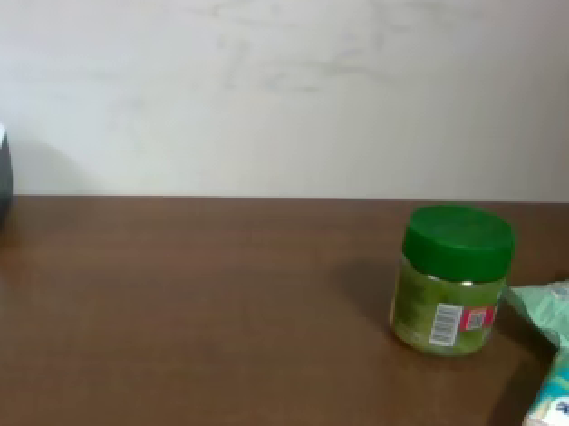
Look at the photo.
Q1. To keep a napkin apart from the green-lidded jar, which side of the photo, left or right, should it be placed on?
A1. left

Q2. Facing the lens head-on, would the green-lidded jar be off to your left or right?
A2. left

